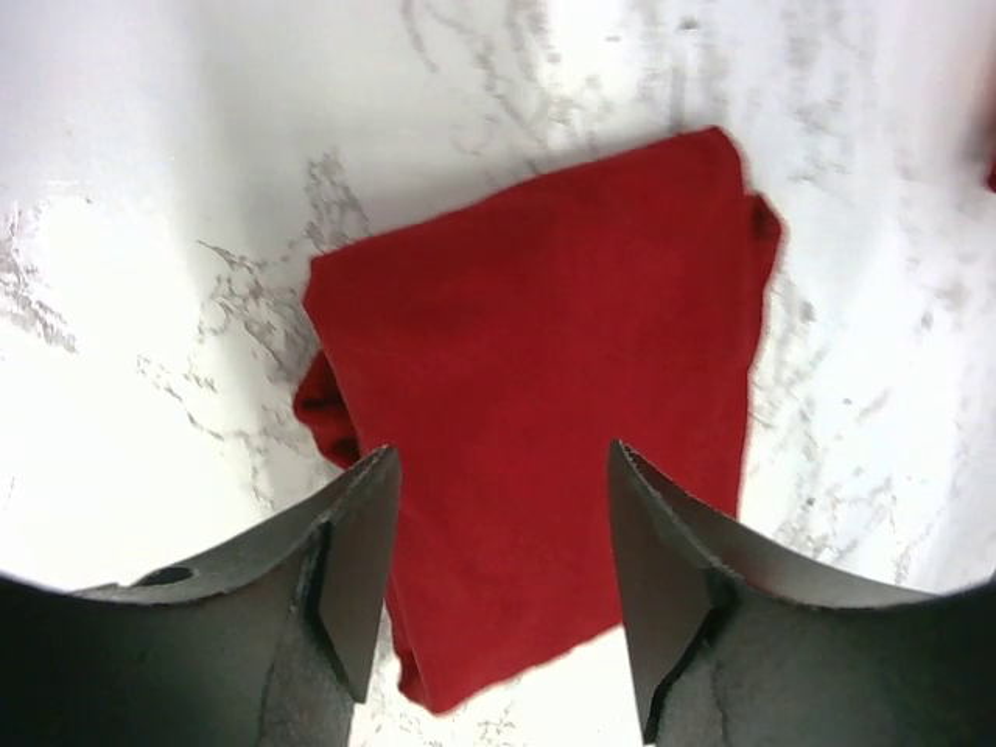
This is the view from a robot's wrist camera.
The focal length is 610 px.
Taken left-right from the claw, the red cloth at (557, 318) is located 2.2 cm to the right.
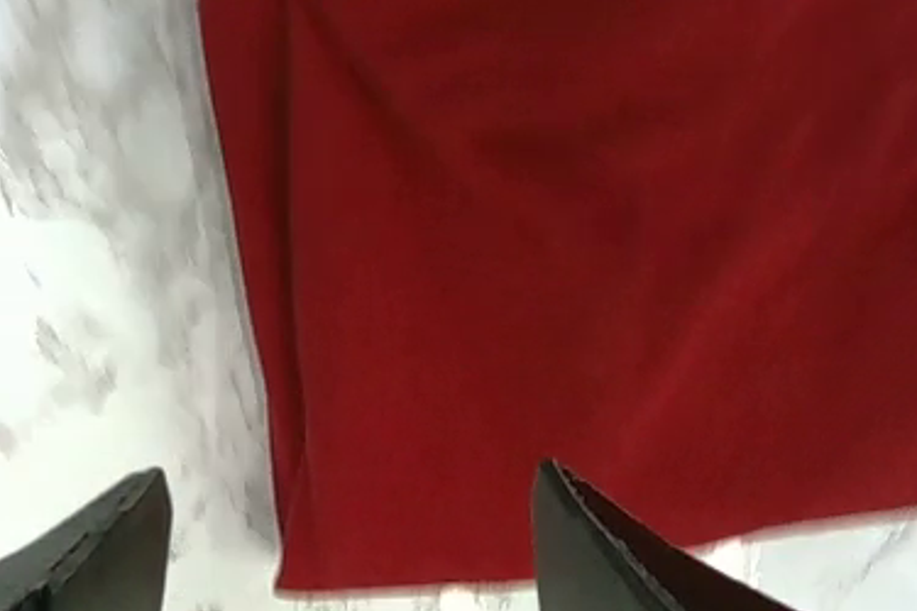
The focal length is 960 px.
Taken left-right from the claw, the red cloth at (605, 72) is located 5.6 cm to the right.
